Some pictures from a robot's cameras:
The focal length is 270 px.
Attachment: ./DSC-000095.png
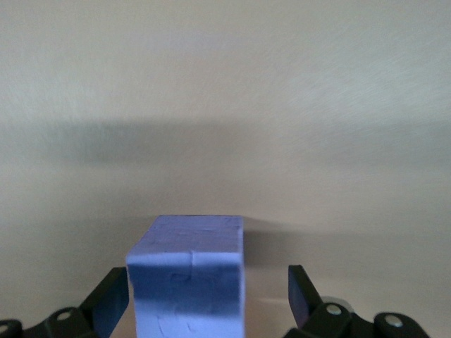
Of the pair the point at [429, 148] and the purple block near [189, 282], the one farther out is the point at [429, 148].
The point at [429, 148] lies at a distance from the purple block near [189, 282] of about 0.172 metres.
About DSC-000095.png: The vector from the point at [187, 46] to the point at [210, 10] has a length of 0.026 metres.
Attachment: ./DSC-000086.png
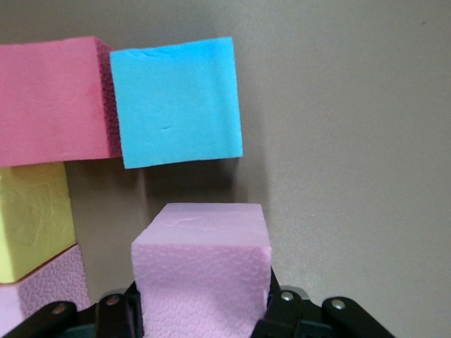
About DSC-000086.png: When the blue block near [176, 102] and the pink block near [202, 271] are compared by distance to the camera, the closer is the pink block.
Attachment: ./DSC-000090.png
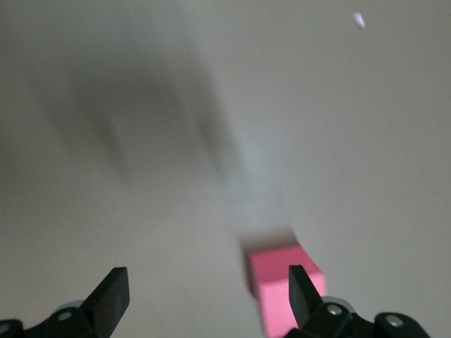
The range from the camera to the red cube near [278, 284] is 0.252 metres.
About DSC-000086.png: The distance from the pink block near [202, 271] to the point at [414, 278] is 0.181 metres.
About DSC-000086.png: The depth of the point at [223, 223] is 0.134 metres.
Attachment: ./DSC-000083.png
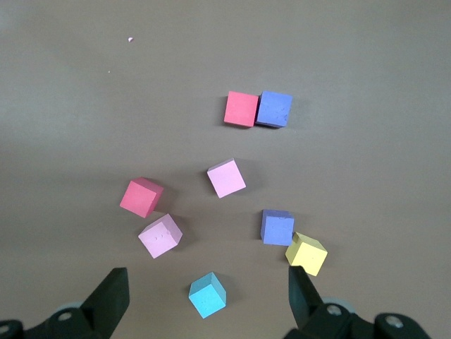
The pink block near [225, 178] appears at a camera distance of 0.546 metres.
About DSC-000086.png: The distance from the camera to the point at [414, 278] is 0.203 metres.
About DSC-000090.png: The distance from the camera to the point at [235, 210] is 0.294 metres.
